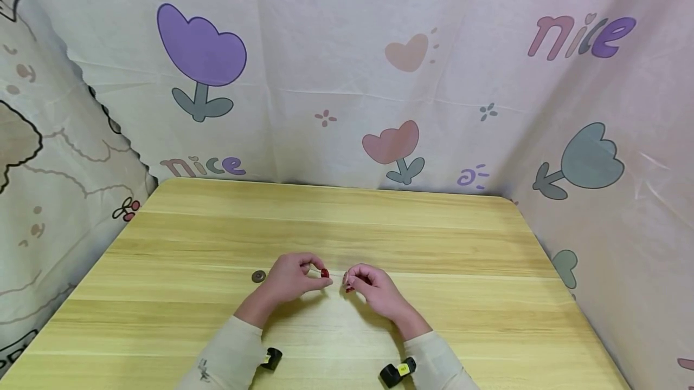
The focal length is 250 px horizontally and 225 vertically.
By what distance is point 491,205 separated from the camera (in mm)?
724

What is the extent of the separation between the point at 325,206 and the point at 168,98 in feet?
1.389

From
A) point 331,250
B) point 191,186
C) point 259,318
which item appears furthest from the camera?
point 191,186

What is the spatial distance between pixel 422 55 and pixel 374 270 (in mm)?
459

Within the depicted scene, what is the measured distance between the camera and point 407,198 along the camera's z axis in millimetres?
714

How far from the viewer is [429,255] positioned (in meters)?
0.588

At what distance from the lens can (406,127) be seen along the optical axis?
60.1cm

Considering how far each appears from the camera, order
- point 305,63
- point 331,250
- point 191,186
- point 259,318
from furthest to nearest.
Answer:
point 191,186
point 331,250
point 305,63
point 259,318

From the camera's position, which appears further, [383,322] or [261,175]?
[261,175]

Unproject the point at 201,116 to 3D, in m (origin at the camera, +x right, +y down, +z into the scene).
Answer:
(-0.335, -0.189, 0.553)

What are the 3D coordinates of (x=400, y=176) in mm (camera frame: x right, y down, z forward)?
(136, -56, 733)

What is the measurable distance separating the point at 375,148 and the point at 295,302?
1.392ft

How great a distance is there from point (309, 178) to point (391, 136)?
0.843ft

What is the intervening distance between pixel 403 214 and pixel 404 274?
18.1cm

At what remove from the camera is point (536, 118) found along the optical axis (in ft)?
1.974

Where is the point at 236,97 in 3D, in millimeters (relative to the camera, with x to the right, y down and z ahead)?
(-244, -223, 520)

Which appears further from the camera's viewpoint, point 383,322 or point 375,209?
point 375,209

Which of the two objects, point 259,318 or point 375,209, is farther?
point 375,209

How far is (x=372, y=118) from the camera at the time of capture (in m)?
0.576

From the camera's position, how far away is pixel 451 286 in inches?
21.21

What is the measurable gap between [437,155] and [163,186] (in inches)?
28.81

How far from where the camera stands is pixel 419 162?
0.698 metres

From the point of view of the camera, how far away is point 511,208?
0.725 meters
